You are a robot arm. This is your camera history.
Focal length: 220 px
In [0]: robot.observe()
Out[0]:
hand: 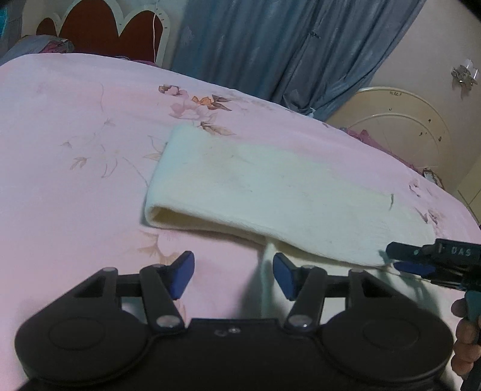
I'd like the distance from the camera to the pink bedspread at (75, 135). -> Roughly 0.208 m
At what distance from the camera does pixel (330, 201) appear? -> Roughly 0.267 m
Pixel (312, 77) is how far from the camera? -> Roughly 1.310 m
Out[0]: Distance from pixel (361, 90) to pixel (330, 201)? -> Roughly 1.569 m
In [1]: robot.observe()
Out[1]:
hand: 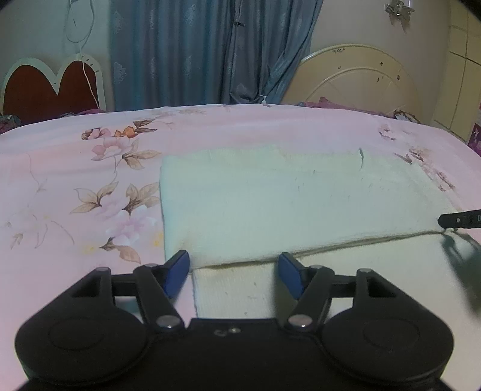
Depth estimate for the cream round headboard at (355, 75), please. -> Roughly 1.420 m
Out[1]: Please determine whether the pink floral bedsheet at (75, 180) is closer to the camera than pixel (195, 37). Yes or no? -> Yes
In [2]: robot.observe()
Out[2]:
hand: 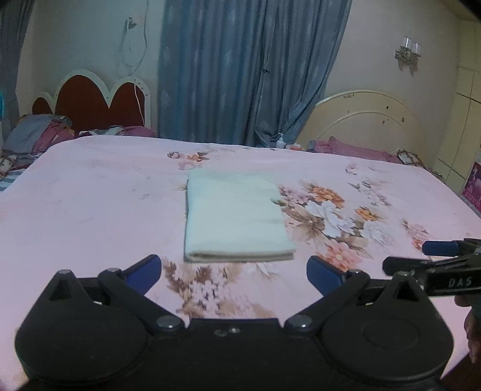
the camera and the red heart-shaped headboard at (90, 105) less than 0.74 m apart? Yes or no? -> No
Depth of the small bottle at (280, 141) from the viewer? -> Roughly 1.743 m
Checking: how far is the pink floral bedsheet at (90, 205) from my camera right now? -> Roughly 0.461 m
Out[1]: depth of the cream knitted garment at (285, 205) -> Roughly 0.215 m
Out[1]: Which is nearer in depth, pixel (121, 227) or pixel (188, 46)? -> Pixel (121, 227)
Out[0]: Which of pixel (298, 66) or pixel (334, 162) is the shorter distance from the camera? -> Pixel (334, 162)
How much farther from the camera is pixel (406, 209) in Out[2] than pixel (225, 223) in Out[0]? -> 0.415 m
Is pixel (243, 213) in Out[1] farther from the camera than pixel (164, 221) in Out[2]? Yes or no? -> No
